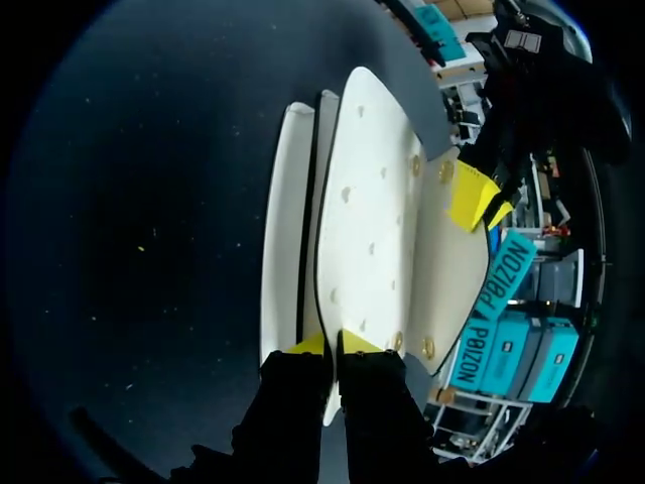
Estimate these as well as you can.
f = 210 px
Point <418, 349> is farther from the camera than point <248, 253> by 57 millimetres.
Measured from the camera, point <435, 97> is 413 millimetres away.
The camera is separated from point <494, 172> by 90 millimetres.
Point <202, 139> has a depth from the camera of 85 millimetres.
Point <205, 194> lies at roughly 90 millimetres from the camera.
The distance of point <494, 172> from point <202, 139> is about 160 millimetres.
